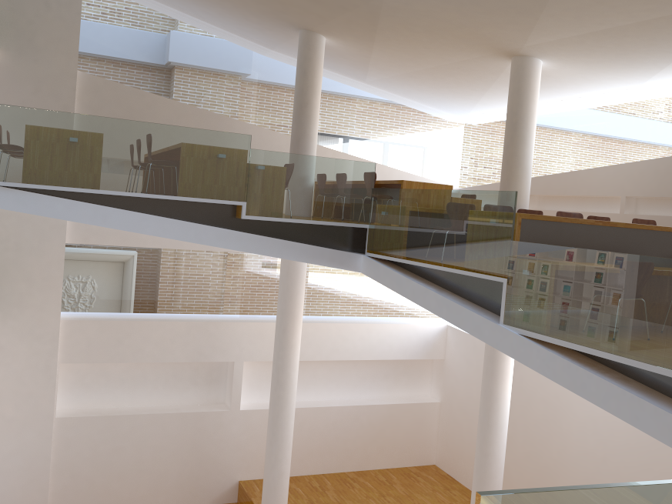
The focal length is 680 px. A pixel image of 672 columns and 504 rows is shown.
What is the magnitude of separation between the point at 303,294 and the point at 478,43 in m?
4.67

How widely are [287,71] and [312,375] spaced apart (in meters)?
5.95

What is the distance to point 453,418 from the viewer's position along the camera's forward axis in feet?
45.8

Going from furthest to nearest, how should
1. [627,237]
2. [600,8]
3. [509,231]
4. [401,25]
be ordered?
[401,25], [600,8], [627,237], [509,231]

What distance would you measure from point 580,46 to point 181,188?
17.5 ft

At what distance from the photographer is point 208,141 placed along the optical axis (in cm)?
759

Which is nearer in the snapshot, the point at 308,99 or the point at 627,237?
the point at 627,237

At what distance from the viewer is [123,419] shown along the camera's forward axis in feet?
39.1

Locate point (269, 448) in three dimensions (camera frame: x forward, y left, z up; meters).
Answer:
(11.12, 1.07, -3.17)

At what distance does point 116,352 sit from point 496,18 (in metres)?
8.11

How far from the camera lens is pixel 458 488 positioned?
13315 mm

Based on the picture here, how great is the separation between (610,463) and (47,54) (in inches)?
421

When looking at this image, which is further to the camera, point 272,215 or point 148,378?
point 148,378

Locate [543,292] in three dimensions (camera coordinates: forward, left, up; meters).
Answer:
(5.82, -1.76, -0.34)

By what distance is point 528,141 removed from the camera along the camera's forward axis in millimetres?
9566

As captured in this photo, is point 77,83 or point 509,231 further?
point 77,83

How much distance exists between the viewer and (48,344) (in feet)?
36.8

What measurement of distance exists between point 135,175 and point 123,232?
4568mm

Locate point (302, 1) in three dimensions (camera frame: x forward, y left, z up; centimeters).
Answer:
(944, 47, 349)

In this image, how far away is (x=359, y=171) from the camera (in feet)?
27.4

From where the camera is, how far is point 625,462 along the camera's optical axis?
9.88 meters

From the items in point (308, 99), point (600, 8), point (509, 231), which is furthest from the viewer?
point (308, 99)

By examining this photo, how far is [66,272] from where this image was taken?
11553 mm
